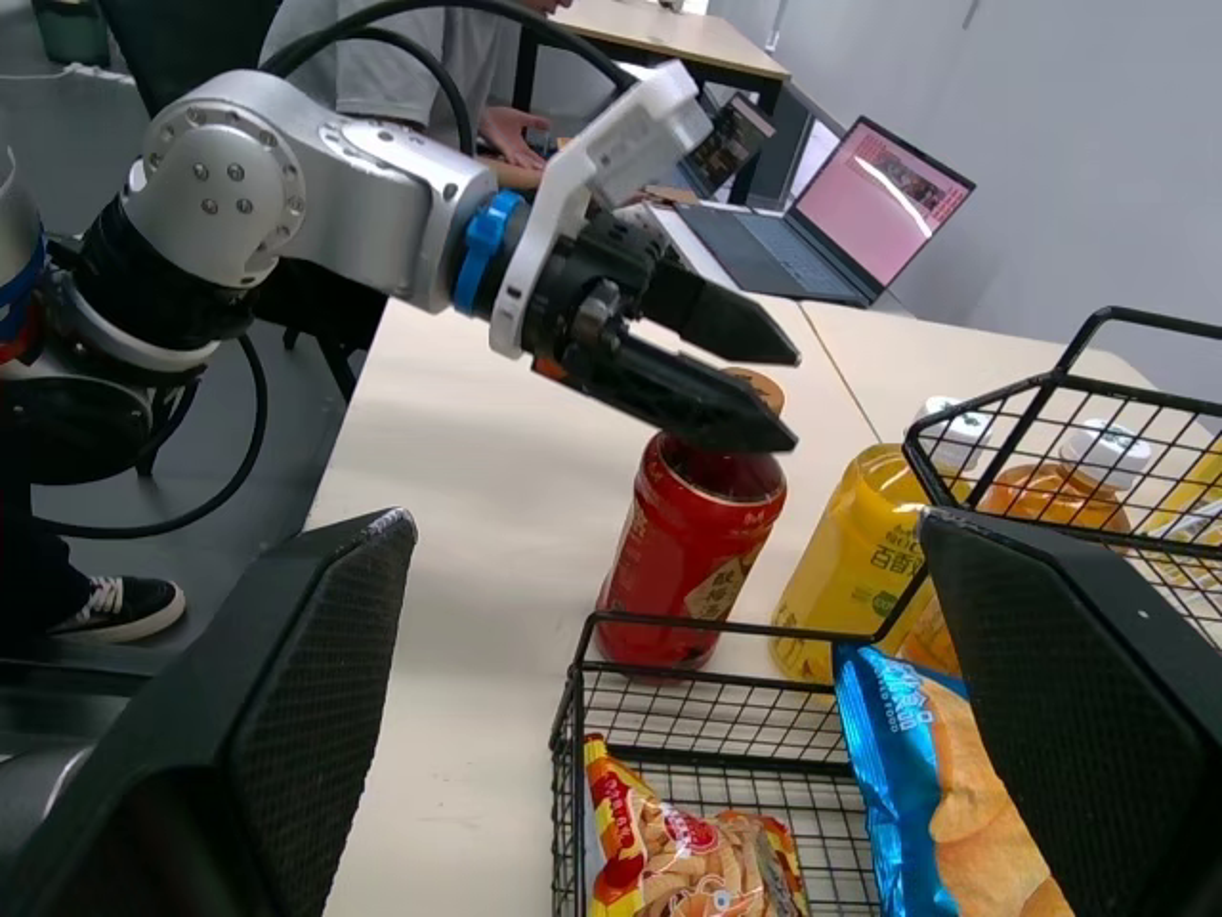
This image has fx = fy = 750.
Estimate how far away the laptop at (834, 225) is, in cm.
107.4
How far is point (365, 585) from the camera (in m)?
0.083
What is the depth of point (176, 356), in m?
0.297
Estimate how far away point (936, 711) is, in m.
0.285
